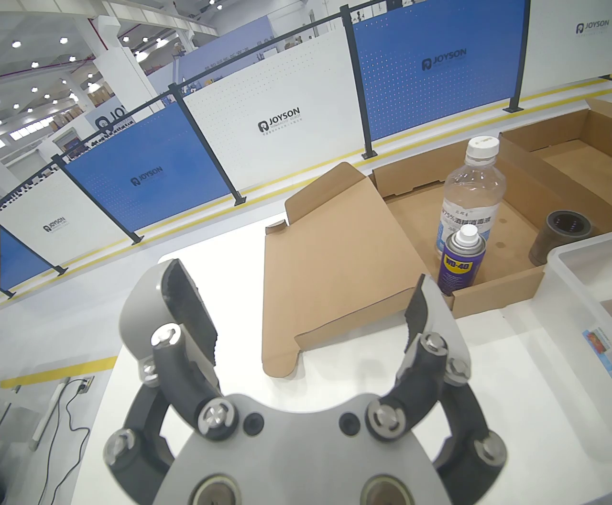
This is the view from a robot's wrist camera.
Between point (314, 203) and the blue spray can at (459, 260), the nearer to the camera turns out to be the blue spray can at (459, 260).
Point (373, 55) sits 1776 mm from the camera.
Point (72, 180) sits 2275 mm from the camera.
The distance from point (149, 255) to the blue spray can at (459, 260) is 2818 mm.
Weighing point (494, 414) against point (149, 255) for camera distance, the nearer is point (494, 414).
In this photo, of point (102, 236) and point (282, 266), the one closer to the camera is point (282, 266).
